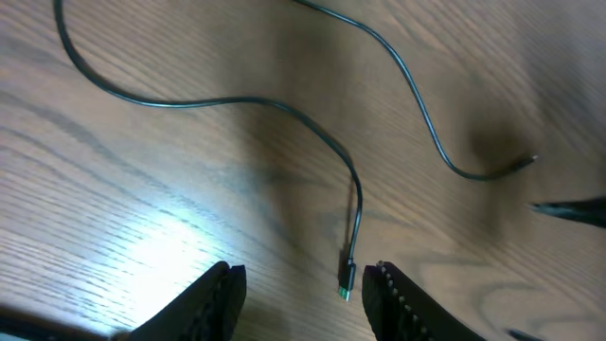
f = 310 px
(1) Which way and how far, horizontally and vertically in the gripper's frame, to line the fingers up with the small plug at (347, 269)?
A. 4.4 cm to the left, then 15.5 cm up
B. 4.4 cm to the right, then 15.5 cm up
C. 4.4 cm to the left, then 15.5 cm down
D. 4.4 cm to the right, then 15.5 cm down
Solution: D.
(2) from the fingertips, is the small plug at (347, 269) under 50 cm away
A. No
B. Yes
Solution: B.
